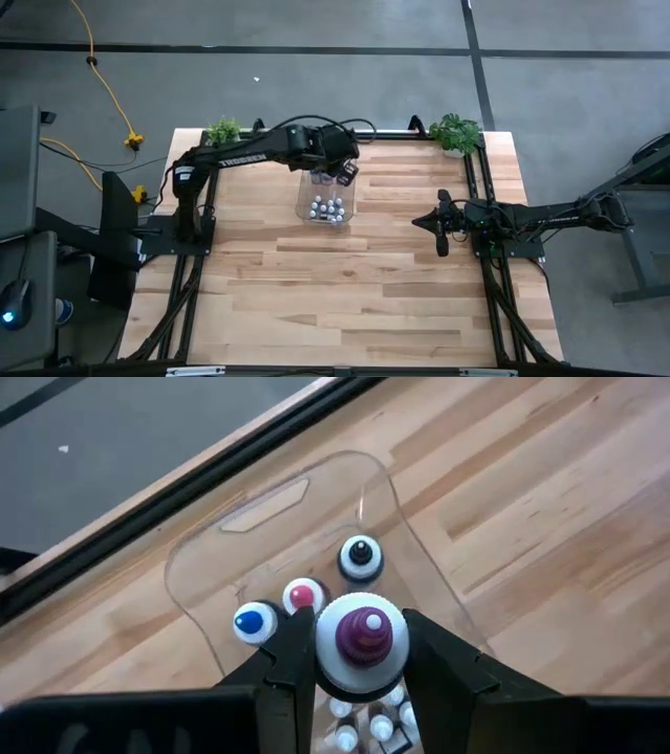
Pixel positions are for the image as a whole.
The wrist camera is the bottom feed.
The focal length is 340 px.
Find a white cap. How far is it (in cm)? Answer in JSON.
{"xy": [334, 652], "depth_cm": 8.9}
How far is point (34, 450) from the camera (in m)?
1.242
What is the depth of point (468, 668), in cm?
6.9
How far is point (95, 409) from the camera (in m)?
1.260
